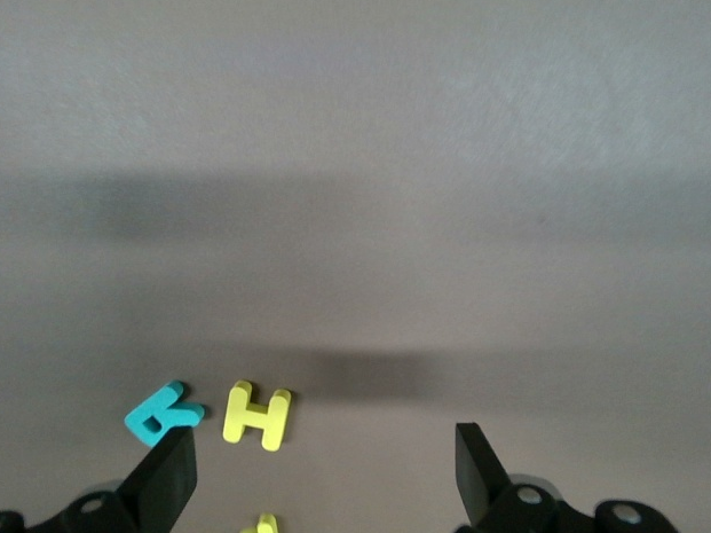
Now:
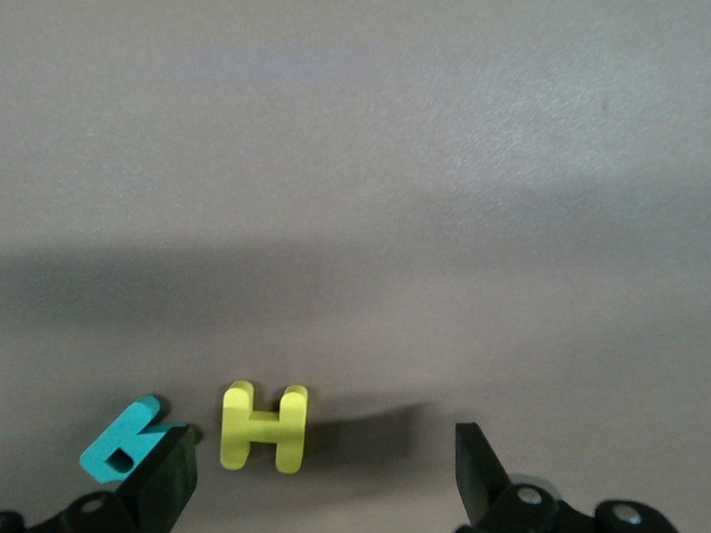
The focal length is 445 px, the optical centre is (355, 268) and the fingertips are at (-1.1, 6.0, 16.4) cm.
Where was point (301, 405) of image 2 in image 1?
[284, 406]
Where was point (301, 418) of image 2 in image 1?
[283, 415]
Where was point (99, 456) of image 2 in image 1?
[138, 419]
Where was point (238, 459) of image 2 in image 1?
[235, 436]
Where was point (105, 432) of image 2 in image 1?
[144, 403]
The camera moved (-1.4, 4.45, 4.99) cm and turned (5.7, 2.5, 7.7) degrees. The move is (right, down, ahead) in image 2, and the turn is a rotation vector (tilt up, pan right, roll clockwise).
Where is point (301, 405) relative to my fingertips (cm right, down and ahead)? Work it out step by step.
Same point in image 1: (284, 406)
Lens distortion: small
Without the rotation = (284, 406) rotated by (-5.7, -2.5, -7.7) degrees = (284, 467)
Parallax in y = 467 - 405 = 62 px
Pixels from centre = 467 - 268 = 199 px
Depth = (focal length * move down - pixels from centre * move ahead) / parallax = (445 * 4.45 - 199 * 4.99) / 62 = (1980.25 - 993.01) / 62 = 987.24 / 62 = 15.9 cm
Right of the camera = (x - centre x) * depth / focal length = (301 - 355) * 15.9 / 445 = -1.9 cm
Down from the camera = (y - centre y) * depth / focal length = (405 - 268) * 15.9 / 445 = 4.9 cm
Offset = (right, down, depth) - fingertips = (-1.9, 4.9, 15.9) - (-1.1, 6.0, 16.4) = (-0.8, -1.1, -0.5) cm
Would the fingertips close on that exact spot? maybe
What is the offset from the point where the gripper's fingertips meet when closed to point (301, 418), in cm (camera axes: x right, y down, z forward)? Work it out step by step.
Same point in image 1: (283, 415)
Lens distortion: small
Without the rotation = (283, 415) rotated by (-5.7, -2.5, -7.7) degrees = (284, 477)
Parallax in y = 477 - 418 = 59 px
Pixels from centre = 477 - 268 = 209 px
Depth = (focal length * move down - pixels from centre * move ahead) / parallax = (445 * 4.45 - 209 * 4.99) / 59 = (1980.25 - 1042.91) / 59 = 937.34 / 59 = 15.9 cm
Right of the camera = (x - centre x) * depth / focal length = (301 - 355) * 15.9 / 445 = -1.9 cm
Down from the camera = (y - centre y) * depth / focal length = (418 - 268) * 15.9 / 445 = 5.4 cm
Offset = (right, down, depth) - fingertips = (-1.9, 5.4, 15.9) - (-1.1, 6.0, 16.4) = (-0.8, -0.6, -0.5) cm
Would the fingertips close on that exact spot? yes
